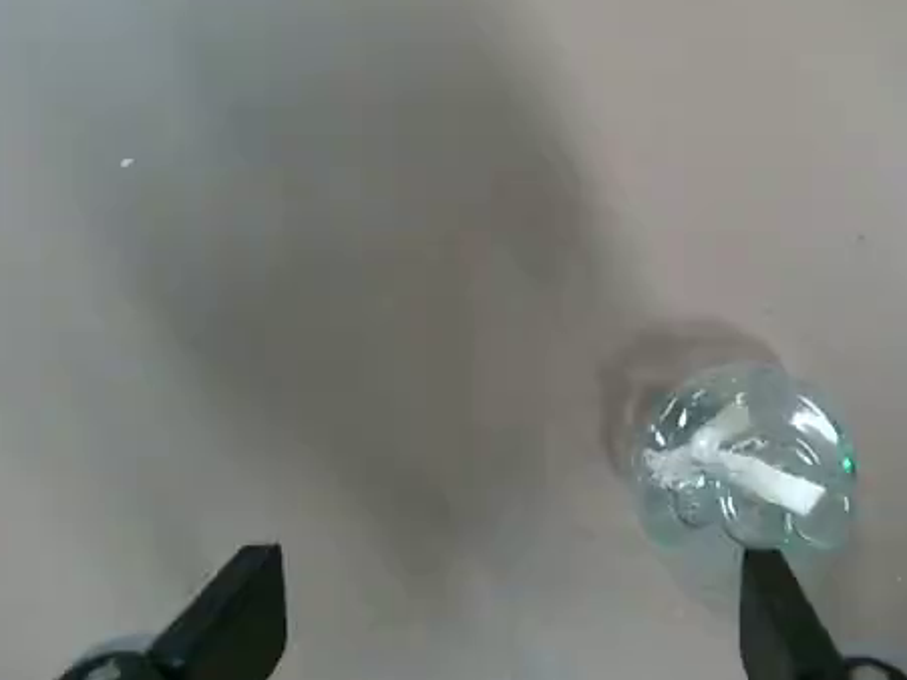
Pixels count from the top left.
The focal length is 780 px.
- distance, fingertips to the alcohol lamp @ (x=741, y=461) (meters): 0.161
